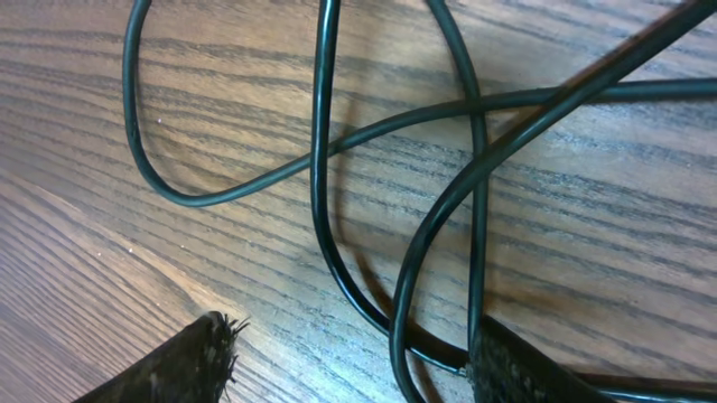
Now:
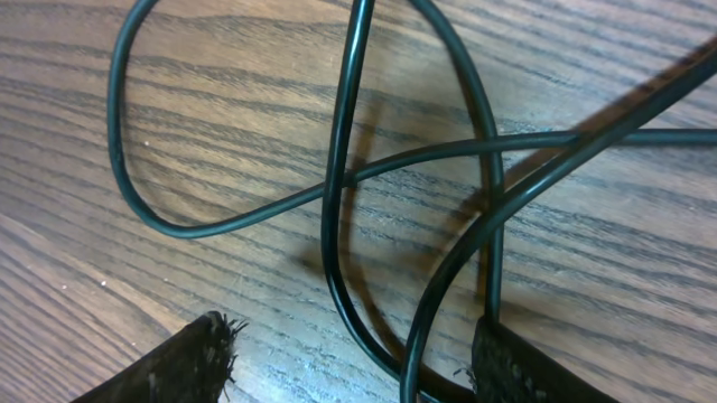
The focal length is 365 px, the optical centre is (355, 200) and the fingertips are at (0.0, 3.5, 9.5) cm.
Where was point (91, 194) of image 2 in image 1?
[115, 169]
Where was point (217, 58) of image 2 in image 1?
[217, 36]
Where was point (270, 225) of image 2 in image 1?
[270, 193]
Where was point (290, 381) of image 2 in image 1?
[294, 338]
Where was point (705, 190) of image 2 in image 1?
[703, 146]
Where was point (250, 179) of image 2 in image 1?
[251, 150]
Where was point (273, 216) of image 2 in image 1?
[272, 185]
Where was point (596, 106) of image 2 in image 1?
[585, 62]
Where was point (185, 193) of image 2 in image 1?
[194, 165]
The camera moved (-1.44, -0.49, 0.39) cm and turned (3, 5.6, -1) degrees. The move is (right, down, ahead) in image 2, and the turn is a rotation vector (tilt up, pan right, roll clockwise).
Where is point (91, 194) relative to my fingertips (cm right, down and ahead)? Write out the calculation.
Match in image 1: (115, 169)
Lens distortion: small
Corrected for the turn = (115, 169) rotated by (-3, -5.6, 1) degrees = (62, 182)
Parallax in x = 62 - 91 = -29 px
Pixels from centre = 62 - 355 = -293 px
Depth = (focal length * move right - pixels from centre * move ahead) / parallax = (365 * (-1.44) - (-293) * 0.39) / (-29) = (-525.6 - (-114.27)) / (-29) = -411.33 / (-29) = 14.2 cm
Right of the camera = (x - centre x) * depth / focal length = (91 - 355) * 14.2 / 365 = -10.3 cm
Down from the camera = (y - centre y) * depth / focal length = (194 - 200) * 14.2 / 365 = -0.2 cm
Offset = (right, down, depth) - fingertips = (-10.3, -0.2, 14.2) - (0.0, 3.5, 9.5) = (-10.3, -3.7, 4.7) cm
Is that point where the fingertips would close? no
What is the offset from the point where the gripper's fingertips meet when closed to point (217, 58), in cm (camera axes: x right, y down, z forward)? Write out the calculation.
Match in image 1: (217, 36)
Lens distortion: small
Corrected for the turn = (217, 36) rotated by (-3, -5.6, 1) degrees = (181, 49)
Parallax in x = 181 - 217 = -36 px
Pixels from centre = 181 - 355 = -174 px
Depth = (focal length * move right - pixels from centre * move ahead) / parallax = (365 * (-1.44) - (-174) * 0.39) / (-36) = (-525.6 - (-67.86)) / (-36) = -457.74 / (-36) = 12.7 cm
Right of the camera = (x - centre x) * depth / focal length = (217 - 355) * 12.7 / 365 = -4.8 cm
Down from the camera = (y - centre y) * depth / focal length = (58 - 200) * 12.7 / 365 = -4.9 cm
Offset = (right, down, depth) - fingertips = (-4.8, -4.9, 12.7) - (0.0, 3.5, 9.5) = (-4.8, -8.4, 3.2) cm
Is that point where the fingertips would close? no
